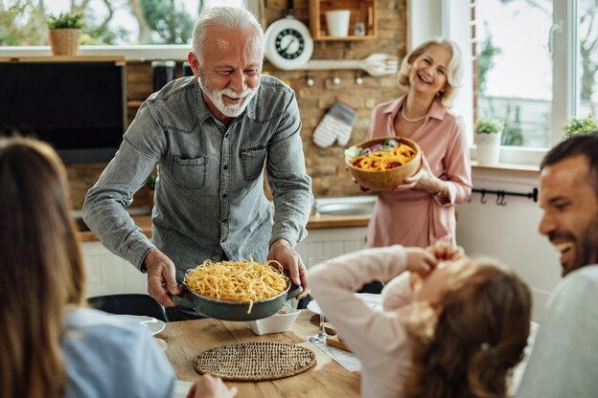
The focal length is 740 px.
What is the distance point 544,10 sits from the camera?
417 cm

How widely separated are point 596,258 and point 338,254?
3193 millimetres

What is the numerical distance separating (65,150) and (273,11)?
5.23 ft

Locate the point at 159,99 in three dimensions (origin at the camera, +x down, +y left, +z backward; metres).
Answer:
(-0.36, 0.50, -2.65)

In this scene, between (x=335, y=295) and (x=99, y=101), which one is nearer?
(x=335, y=295)

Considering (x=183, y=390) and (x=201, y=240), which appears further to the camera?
(x=201, y=240)

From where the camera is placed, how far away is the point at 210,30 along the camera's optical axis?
2.49 metres

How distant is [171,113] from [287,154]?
0.45 meters

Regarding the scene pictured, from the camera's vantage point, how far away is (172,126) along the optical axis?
261 cm

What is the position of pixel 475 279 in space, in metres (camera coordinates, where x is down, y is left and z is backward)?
(0.14, -0.31, -1.30)

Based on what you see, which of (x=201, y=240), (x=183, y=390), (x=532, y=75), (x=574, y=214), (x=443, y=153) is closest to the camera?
(x=574, y=214)

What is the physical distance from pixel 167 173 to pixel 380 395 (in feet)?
4.89

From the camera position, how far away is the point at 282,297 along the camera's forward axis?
199cm

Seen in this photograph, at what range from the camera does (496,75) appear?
4.64 metres

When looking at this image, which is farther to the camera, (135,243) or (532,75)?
(532,75)

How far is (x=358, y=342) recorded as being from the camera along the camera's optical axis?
1.47 m

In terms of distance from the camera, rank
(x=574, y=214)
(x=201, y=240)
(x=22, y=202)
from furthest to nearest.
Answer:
(x=201, y=240) > (x=574, y=214) > (x=22, y=202)

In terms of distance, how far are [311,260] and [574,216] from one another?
92 cm

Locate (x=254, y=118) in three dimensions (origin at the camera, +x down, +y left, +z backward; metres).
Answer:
(-0.29, 0.16, -2.69)

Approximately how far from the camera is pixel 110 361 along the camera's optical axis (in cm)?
120

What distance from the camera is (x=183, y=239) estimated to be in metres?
2.74

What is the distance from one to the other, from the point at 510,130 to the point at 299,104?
1365 millimetres

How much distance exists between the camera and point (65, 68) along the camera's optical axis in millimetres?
4390
